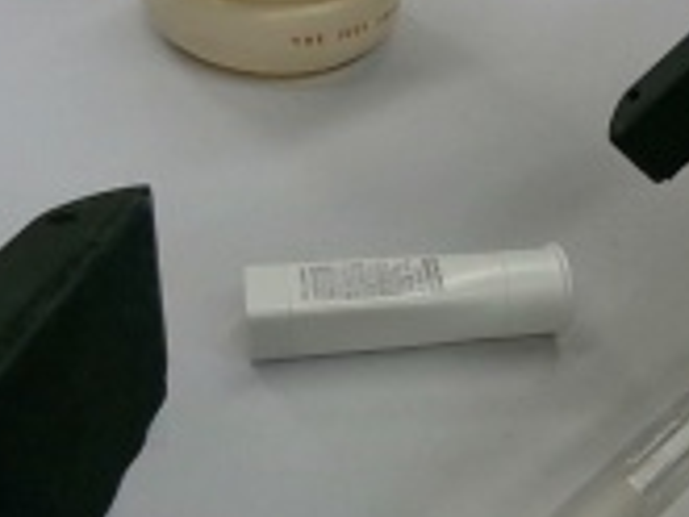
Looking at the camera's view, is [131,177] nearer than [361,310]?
No

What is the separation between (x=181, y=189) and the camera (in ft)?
0.973

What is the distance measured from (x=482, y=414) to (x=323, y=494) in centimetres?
4.7

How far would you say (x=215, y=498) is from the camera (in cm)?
22.2

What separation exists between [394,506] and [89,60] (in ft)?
0.692

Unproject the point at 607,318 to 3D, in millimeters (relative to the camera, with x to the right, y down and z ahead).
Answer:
(79, 18, 268)

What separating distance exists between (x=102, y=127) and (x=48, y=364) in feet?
0.829

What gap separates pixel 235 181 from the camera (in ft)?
0.990

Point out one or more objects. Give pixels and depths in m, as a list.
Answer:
- pen (636,489): 0.226 m

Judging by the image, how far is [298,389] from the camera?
244 mm

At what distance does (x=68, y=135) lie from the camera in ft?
1.022

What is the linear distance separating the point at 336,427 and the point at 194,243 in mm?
77

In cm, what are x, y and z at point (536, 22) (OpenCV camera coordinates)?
(8.6, -10.5, 39.0)

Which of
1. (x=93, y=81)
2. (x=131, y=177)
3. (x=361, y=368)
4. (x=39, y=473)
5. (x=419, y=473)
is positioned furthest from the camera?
(x=93, y=81)

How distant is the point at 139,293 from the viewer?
0.093 meters

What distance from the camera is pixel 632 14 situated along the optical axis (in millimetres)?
403

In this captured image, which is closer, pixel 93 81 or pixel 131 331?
pixel 131 331

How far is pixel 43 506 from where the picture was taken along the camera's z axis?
0.077 m
